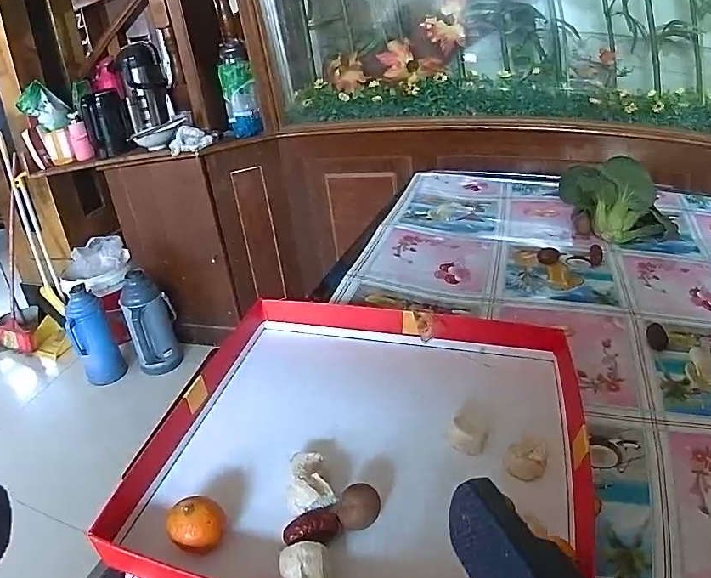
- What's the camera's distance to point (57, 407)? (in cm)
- I'd say 156.8 centimetres.
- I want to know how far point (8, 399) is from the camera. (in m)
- Close to 1.615 metres.
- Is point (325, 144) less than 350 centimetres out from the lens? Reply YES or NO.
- YES
